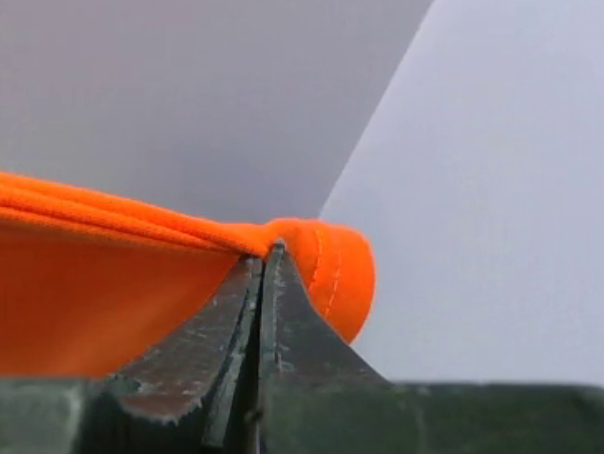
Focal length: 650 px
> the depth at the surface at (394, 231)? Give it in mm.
It's 708 millimetres away.
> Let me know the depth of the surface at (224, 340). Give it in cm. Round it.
I'd estimate 9 centimetres.
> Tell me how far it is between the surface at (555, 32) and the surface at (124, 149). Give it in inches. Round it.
Around 21 inches, point to point.
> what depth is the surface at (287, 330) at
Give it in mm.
It's about 97 millimetres away.
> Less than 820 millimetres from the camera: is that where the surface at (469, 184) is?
yes
